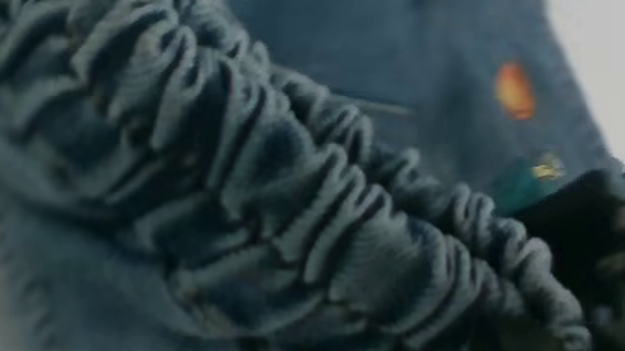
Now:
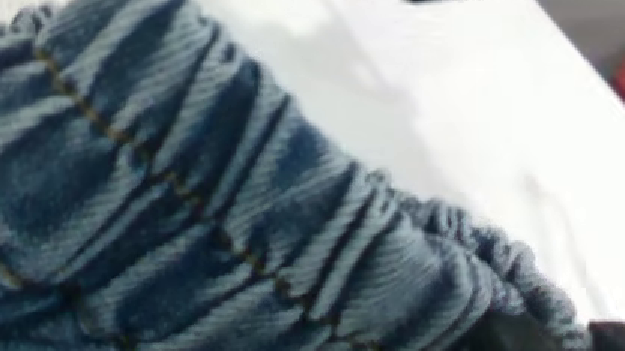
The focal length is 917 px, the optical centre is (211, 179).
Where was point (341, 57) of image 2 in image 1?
out of view
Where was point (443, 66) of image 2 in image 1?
out of view
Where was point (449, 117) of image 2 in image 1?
out of view
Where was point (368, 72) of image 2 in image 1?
out of view
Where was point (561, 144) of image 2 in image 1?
out of view
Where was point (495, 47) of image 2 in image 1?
out of view
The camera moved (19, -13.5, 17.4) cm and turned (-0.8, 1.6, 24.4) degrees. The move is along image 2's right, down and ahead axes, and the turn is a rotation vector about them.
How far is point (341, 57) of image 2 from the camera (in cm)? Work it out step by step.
In image 1: out of view, so can't triangulate
Depth by eye ~ 46.3 cm
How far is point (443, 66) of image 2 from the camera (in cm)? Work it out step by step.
In image 1: out of view, so can't triangulate
Depth by eye ~ 50.3 cm
